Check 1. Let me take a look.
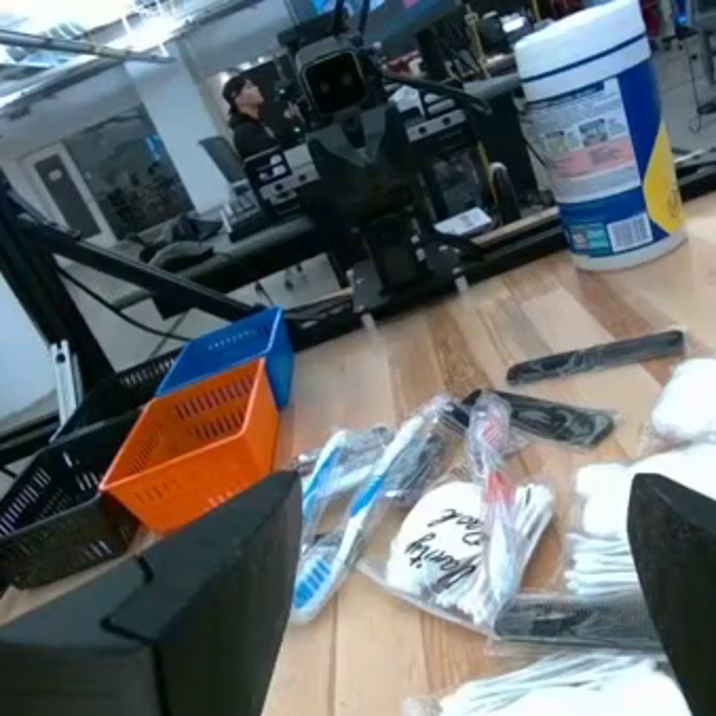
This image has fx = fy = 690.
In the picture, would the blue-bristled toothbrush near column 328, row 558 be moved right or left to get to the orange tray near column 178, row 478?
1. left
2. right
1
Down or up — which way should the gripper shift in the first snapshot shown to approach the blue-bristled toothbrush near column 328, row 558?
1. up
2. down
2
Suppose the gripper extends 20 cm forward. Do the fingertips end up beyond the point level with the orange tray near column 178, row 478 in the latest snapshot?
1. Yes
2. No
2
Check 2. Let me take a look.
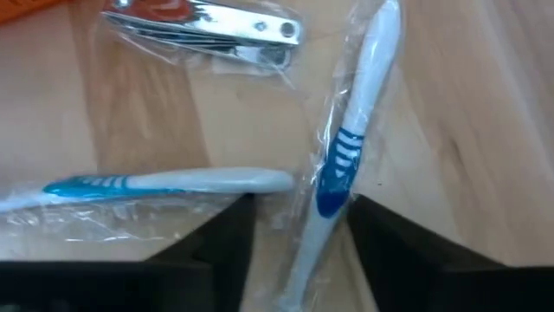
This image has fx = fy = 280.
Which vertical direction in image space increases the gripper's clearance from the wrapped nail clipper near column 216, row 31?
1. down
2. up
1
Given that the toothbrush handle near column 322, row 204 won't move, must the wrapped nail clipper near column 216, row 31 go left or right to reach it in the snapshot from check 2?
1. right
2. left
1
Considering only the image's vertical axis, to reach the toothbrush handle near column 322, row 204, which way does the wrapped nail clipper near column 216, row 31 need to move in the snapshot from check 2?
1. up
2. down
2
